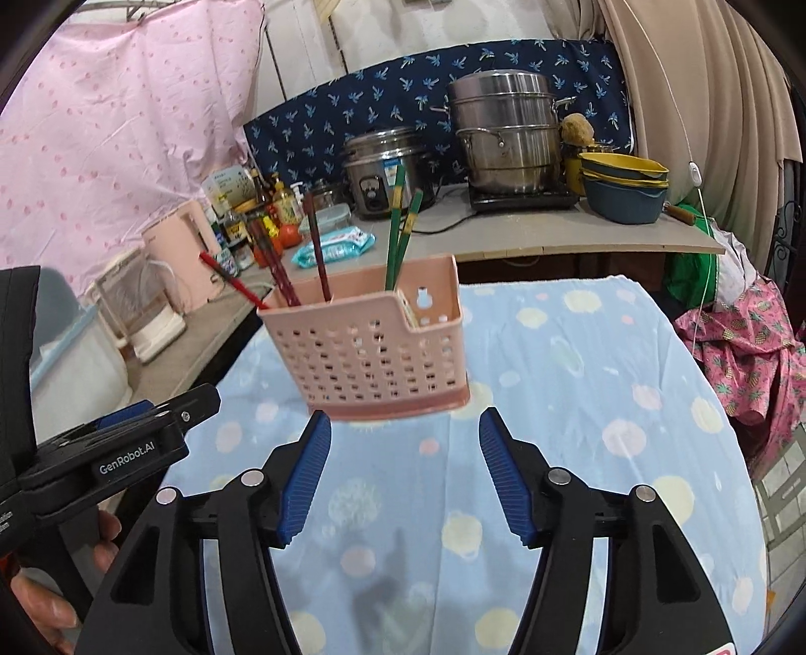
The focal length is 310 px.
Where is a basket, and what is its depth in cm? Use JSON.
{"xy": [353, 355], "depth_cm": 28.0}
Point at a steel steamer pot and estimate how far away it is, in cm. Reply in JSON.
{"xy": [505, 119], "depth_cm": 54.9}
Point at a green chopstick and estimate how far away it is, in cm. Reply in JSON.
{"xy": [418, 194], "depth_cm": 25.0}
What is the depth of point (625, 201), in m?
0.506
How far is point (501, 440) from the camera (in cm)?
9.5
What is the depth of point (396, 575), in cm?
19.4
